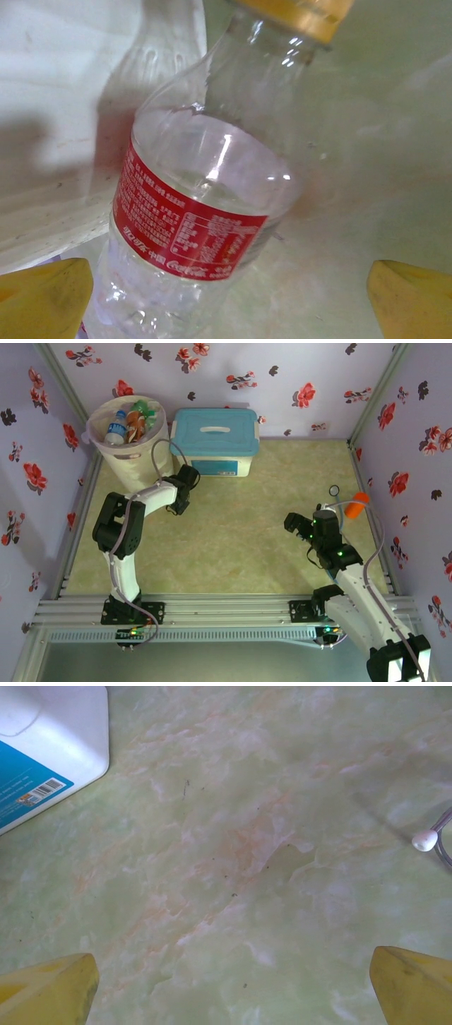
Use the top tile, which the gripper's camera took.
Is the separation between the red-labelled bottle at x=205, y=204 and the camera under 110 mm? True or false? True
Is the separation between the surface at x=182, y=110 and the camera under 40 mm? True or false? False
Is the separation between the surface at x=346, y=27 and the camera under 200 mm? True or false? True
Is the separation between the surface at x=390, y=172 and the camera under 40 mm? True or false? False
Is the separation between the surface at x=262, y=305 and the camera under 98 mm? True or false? False
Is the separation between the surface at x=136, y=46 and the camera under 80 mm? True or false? False
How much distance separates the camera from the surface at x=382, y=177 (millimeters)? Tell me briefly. The surface at x=382, y=177 sits about 95 mm away.
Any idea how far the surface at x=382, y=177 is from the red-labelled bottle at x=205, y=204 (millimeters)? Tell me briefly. roughly 63 mm
